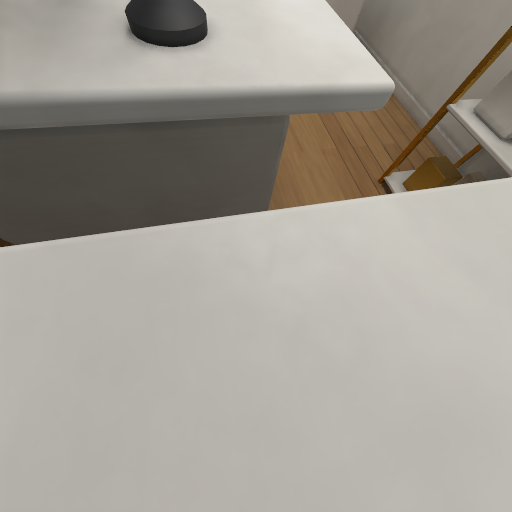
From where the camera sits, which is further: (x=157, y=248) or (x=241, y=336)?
(x=157, y=248)

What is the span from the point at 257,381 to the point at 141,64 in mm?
472

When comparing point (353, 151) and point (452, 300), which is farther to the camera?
point (353, 151)

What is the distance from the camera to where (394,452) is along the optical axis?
12.6 cm

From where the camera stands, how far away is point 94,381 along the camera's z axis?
12.7 cm

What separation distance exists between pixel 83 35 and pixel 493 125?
150.9 centimetres

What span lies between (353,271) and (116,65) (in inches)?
18.03

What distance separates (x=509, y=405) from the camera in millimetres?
143

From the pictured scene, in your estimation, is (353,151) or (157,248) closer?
(157,248)

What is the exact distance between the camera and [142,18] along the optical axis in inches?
13.01

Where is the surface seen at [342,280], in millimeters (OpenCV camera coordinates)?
(73, 21, 170)

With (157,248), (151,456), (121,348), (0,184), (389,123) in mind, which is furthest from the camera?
(389,123)

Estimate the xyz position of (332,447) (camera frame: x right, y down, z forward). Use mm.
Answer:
(47, 119, 124)

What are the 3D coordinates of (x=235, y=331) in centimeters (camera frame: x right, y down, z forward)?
(-1.5, 5.5, 14.6)

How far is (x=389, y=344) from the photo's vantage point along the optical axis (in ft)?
0.500

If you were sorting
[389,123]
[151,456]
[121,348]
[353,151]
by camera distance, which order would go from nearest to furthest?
1. [151,456]
2. [121,348]
3. [353,151]
4. [389,123]

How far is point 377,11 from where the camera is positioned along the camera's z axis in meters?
2.057

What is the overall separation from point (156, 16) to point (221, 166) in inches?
14.81

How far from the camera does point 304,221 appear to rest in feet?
0.627

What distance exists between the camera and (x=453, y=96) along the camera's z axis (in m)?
0.975

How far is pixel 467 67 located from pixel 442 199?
225.9cm

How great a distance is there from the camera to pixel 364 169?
1.537 m

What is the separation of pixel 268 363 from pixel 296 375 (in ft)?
0.068
